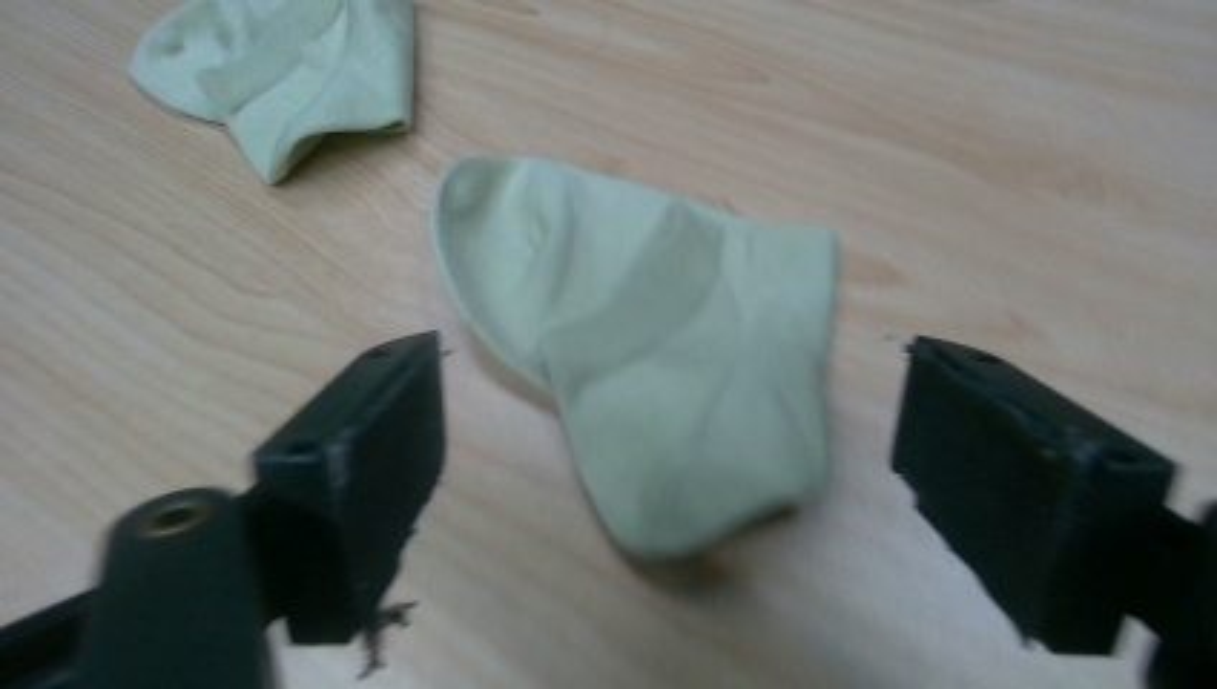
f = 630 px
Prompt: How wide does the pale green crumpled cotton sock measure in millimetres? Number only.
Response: 89

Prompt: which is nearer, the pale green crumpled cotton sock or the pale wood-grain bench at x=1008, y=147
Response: pale green crumpled cotton sock

